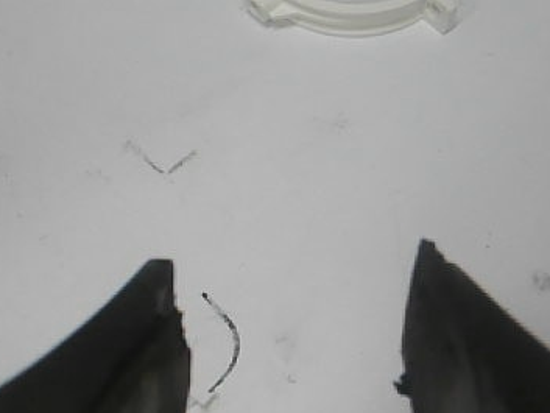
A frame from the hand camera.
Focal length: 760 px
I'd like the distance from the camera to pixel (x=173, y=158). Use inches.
14

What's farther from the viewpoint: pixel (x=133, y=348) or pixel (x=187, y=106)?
pixel (x=187, y=106)

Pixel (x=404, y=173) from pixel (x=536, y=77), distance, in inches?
3

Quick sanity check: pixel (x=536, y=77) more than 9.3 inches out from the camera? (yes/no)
yes

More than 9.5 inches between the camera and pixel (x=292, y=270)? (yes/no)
yes

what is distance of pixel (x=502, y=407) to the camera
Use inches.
3

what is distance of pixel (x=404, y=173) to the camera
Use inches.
14

